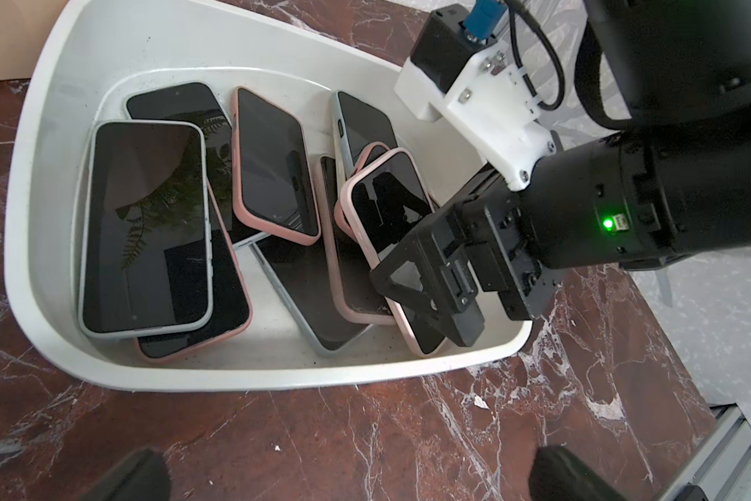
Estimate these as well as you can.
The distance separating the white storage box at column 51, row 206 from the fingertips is 21.6 cm.
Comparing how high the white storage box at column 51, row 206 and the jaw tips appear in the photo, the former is higher.
